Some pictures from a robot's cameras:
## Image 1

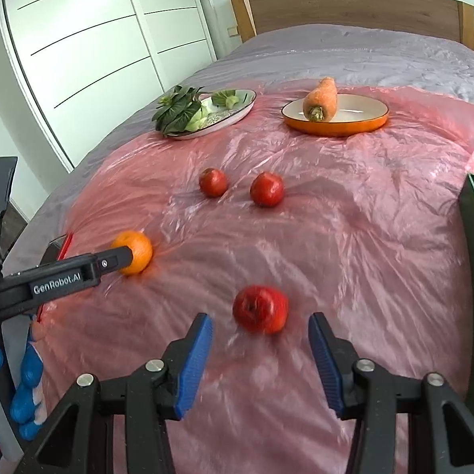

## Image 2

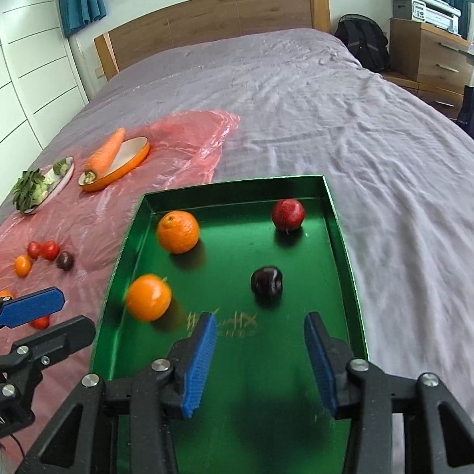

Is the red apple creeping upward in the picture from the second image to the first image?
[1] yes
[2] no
[2] no
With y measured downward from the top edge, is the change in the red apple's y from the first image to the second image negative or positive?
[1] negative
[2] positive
[1] negative
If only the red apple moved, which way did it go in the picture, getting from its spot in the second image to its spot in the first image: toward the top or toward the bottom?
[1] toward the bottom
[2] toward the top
[1] toward the bottom
